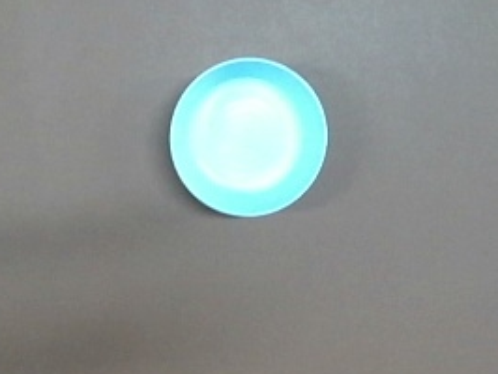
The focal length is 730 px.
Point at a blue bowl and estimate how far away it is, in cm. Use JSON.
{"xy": [249, 120], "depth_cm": 59.1}
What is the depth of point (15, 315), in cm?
63.2
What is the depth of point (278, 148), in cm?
59.5
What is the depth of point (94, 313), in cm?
63.0
